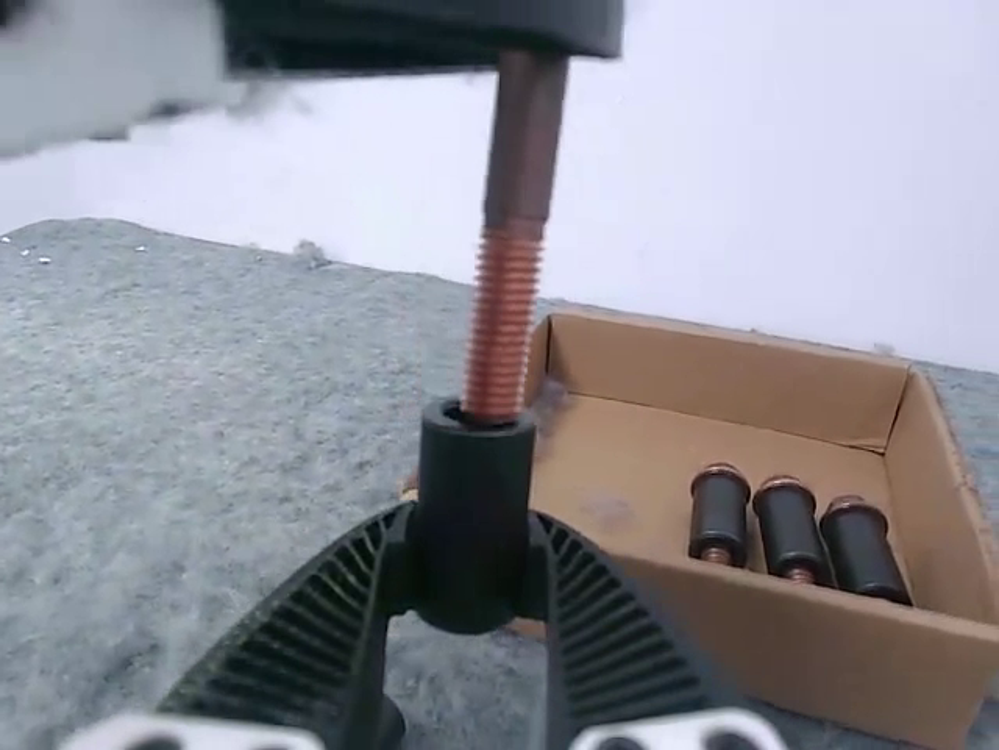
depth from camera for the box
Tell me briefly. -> 32.5 cm.
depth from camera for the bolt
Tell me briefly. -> 10.8 cm.
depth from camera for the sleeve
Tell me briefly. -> 10.8 cm.
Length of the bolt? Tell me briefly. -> I make the bolt about 5.5 cm.
